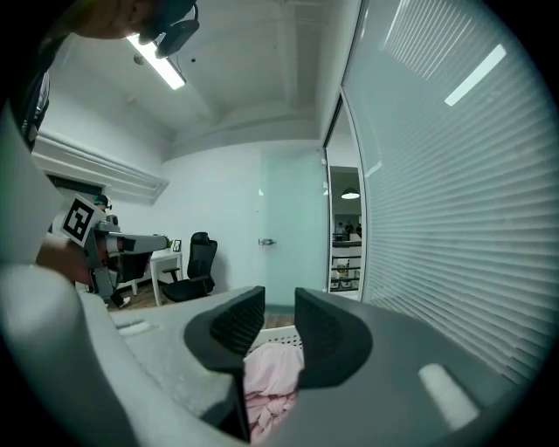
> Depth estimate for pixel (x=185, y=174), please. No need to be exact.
Close to 203 centimeters.
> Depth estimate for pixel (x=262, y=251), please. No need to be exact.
Close to 177 centimeters.
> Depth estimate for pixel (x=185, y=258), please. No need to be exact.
Close to 196 centimeters.
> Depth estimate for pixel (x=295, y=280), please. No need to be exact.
Close to 169 centimeters.
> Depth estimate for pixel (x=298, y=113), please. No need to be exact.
Close to 192 centimeters.
